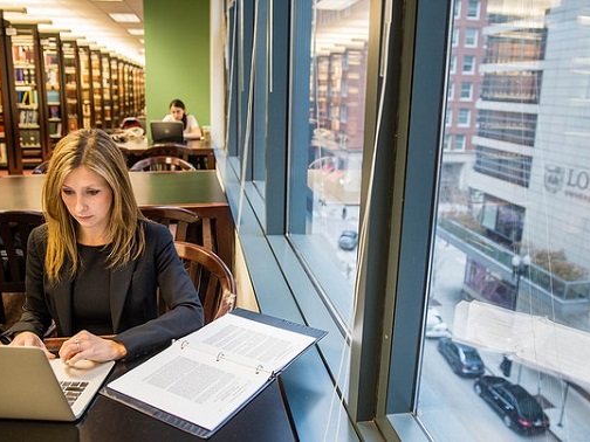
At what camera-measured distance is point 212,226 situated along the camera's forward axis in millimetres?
2887

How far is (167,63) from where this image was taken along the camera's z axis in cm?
713

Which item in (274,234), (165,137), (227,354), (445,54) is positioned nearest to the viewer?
(445,54)

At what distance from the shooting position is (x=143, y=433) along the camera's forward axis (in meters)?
0.90

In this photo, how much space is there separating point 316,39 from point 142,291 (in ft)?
4.54

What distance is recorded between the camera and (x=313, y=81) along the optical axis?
2419mm

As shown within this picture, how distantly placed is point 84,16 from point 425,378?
895cm

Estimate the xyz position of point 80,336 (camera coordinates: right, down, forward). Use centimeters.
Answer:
(-46, 25, 114)

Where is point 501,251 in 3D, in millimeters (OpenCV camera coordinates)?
(326, 49, 845)

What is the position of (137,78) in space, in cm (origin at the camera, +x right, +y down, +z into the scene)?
(-661, -597, 2223)

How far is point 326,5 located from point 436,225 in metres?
1.48

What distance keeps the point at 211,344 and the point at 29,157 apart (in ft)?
28.7

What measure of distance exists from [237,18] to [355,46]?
2.61m

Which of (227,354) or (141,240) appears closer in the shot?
(227,354)

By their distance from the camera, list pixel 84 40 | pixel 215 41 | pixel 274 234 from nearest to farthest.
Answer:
pixel 274 234 < pixel 215 41 < pixel 84 40

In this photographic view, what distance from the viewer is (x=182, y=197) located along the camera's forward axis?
2974mm

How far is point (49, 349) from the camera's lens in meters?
1.22

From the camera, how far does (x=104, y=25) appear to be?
31.5 ft

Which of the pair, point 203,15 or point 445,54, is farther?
point 203,15

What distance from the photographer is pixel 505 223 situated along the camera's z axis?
83 centimetres

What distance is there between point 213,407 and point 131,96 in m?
20.2

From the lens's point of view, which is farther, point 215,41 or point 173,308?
point 215,41

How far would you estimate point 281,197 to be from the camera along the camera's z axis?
8.21 ft
